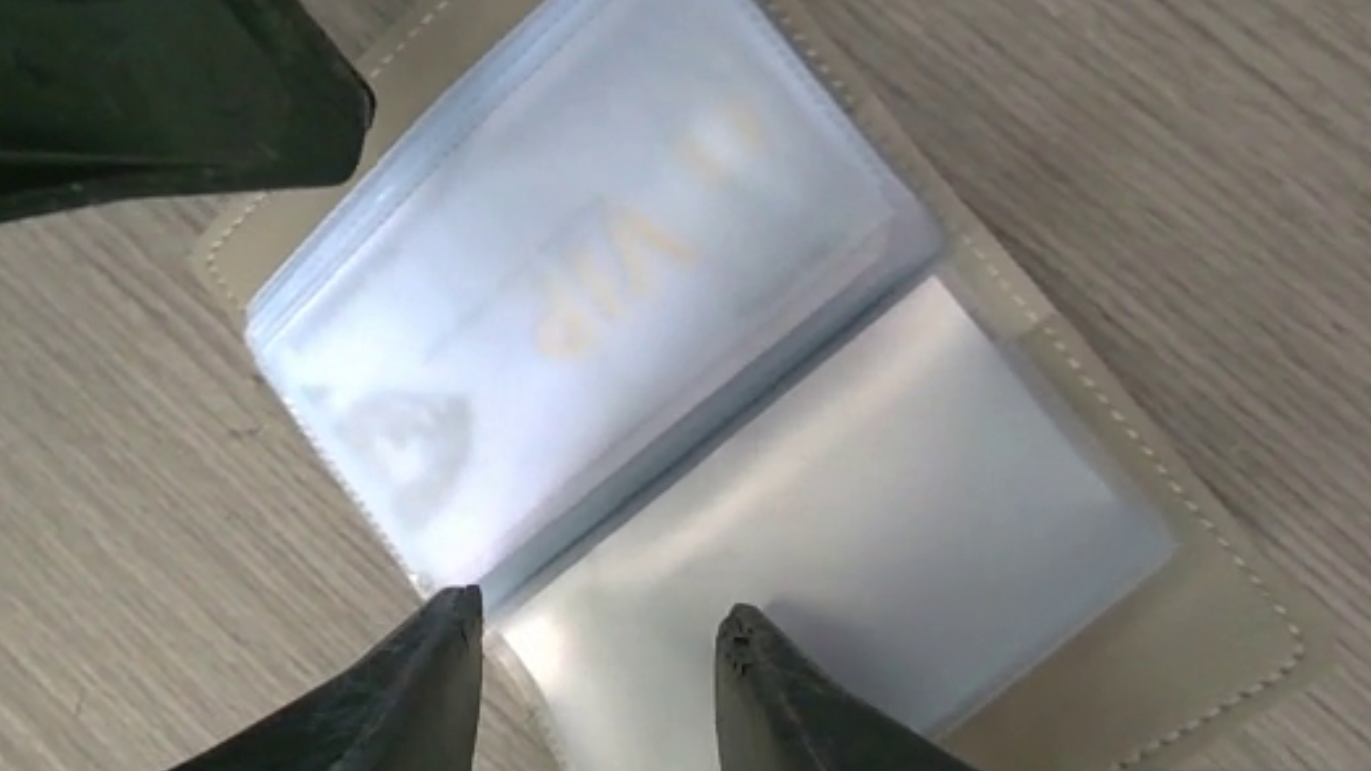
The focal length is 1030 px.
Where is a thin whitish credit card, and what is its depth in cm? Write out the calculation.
Location: (635, 218)
Edge pixels: (328, 461), (808, 71)
Apparent span = sqrt((808 - 328)**2 + (461 - 71)**2) = 618 px
Real span ~ 9.5 cm
Distance from the camera = focal length * real span / apparent span = 1030 * 9.5 / 618 = 15.8 cm
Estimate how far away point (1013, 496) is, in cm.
14.4
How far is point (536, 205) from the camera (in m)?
0.153
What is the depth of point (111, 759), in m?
0.207
